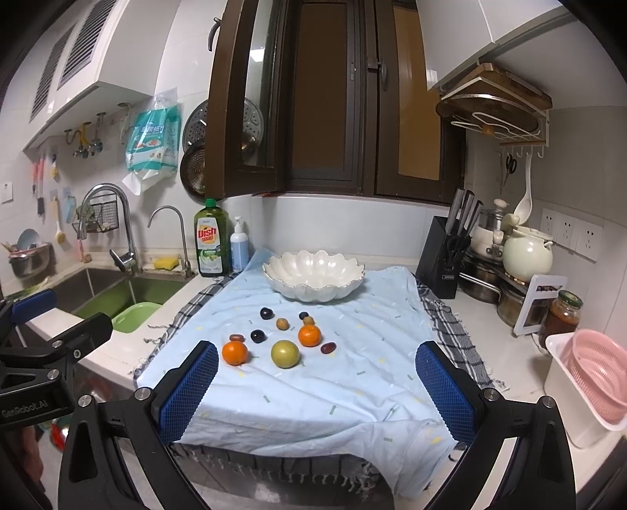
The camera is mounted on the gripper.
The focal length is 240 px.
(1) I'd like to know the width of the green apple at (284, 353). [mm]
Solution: 49 mm.
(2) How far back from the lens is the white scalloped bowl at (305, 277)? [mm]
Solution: 764 mm.
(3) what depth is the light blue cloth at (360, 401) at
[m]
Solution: 0.316 m.
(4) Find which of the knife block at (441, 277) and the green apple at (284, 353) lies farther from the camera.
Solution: The knife block.
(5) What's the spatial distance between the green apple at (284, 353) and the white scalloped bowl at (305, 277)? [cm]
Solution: 39.9 cm.
